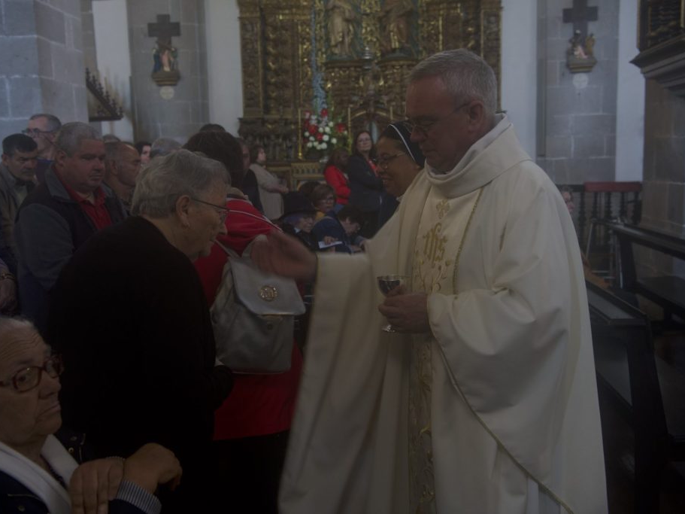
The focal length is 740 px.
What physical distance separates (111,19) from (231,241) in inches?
423

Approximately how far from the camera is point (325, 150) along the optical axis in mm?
11905

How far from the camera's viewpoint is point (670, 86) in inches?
234

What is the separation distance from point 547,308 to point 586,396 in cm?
37

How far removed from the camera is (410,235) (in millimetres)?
2558

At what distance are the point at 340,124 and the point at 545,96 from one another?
3257 millimetres

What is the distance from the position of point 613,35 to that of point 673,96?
5111mm

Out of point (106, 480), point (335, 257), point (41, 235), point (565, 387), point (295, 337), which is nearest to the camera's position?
point (106, 480)

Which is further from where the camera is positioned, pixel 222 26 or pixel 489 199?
pixel 222 26

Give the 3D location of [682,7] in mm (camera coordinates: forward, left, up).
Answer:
(5457, -2513, 1846)

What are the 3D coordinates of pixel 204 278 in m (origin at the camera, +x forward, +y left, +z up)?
(2.53, 0.48, -0.07)

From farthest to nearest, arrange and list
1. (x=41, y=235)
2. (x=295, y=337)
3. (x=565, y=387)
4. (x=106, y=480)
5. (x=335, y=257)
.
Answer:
1. (x=295, y=337)
2. (x=41, y=235)
3. (x=335, y=257)
4. (x=565, y=387)
5. (x=106, y=480)

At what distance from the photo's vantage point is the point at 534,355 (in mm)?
1995

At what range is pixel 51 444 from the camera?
183 centimetres

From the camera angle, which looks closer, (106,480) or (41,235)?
(106,480)

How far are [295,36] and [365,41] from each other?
119 centimetres

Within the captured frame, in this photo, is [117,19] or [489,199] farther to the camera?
[117,19]

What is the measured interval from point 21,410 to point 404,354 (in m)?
1.26

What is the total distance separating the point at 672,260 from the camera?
631 cm

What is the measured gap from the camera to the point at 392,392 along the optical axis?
8.16 ft

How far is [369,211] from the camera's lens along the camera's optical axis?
7392 millimetres

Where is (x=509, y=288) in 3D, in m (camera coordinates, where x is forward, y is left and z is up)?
(2.01, -0.45, -0.09)

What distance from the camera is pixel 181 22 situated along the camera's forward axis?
1164cm
